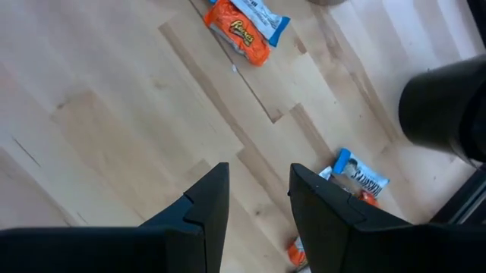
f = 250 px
**Question:** Report the distance the orange wrapper near x=239, y=32 lies ahead of the fingertips along the gripper's heading.
a) 100 millimetres
b) 179 millimetres
**Answer:** b) 179 millimetres

**Question:** Please say if the orange wrapper near x=239, y=32 is on the left or right of the tool.
a) right
b) left
**Answer:** b) left

**Question:** Is the orange wrapper near x=239, y=32 higher or lower than the gripper's aim point in the wrist camera, and by what distance?
a) 65 millimetres down
b) 65 millimetres up
**Answer:** b) 65 millimetres up

